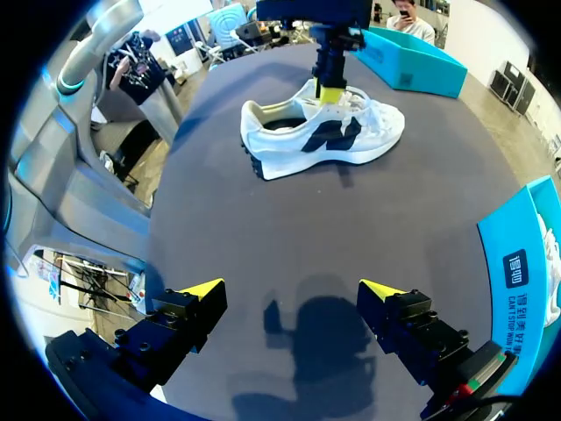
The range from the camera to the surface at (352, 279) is 22.2cm.
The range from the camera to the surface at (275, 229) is 26.7cm.
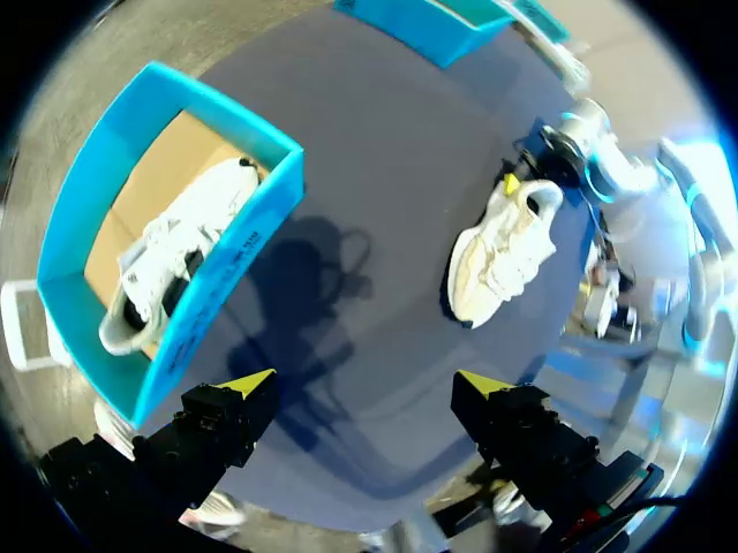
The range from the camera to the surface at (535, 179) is 33.8cm.
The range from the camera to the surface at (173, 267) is 20.0cm.
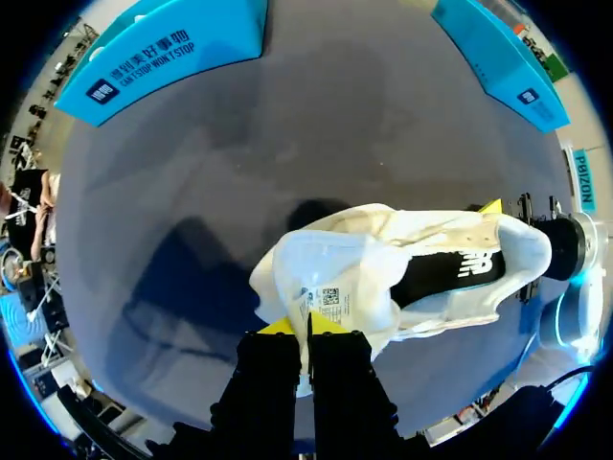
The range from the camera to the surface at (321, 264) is 12.2cm.
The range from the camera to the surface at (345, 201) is 19.5cm.
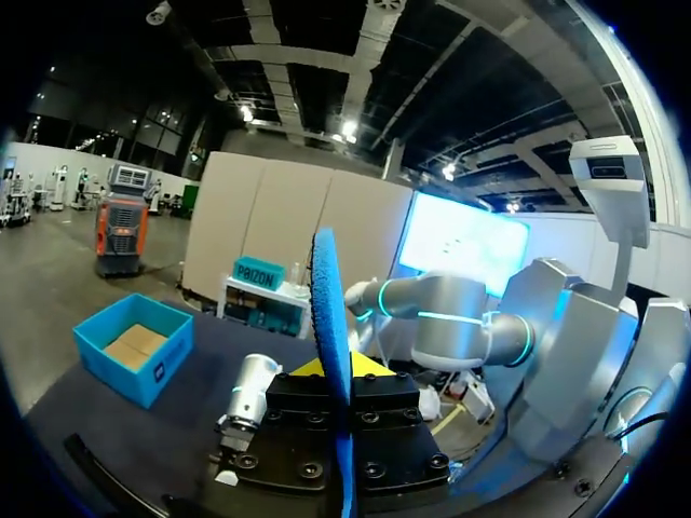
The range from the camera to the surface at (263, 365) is 48.8cm.
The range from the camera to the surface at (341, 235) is 219.6cm.
